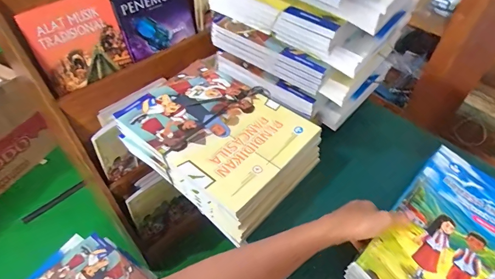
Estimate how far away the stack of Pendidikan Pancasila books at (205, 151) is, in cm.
56.3
